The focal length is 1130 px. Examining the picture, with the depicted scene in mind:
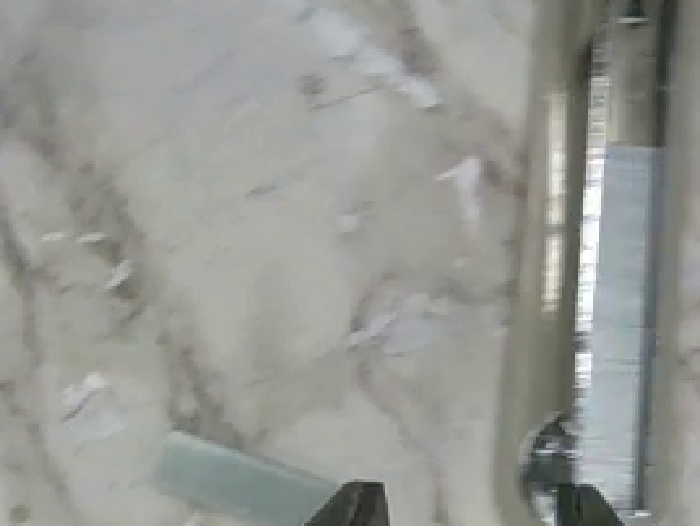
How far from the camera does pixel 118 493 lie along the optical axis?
244 millimetres

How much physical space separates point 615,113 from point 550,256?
37 mm

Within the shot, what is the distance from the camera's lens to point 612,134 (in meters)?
0.22

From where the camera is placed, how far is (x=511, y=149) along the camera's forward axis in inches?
9.82

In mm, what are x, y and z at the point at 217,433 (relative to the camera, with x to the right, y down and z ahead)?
(-27, 36, 244)

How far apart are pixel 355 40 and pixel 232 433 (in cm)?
8.9

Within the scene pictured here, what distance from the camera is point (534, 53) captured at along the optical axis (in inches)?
9.93

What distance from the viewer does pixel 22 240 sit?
25.3cm

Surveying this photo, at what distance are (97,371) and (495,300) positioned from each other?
3.38 inches

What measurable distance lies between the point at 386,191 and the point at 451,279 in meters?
0.02

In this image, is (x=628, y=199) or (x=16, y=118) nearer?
(x=628, y=199)

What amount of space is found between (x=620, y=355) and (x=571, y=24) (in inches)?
2.95

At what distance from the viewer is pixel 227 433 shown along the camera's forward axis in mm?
244

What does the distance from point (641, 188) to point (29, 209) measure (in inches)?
5.08

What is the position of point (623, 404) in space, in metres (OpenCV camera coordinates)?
(0.054, 0.028, 0.218)

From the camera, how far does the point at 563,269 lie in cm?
24.4

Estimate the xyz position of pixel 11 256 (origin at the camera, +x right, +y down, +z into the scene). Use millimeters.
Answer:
(-70, -1, 252)

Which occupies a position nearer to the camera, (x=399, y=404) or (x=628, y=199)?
(x=628, y=199)

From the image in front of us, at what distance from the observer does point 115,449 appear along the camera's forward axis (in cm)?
24.5

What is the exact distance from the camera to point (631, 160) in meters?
0.22
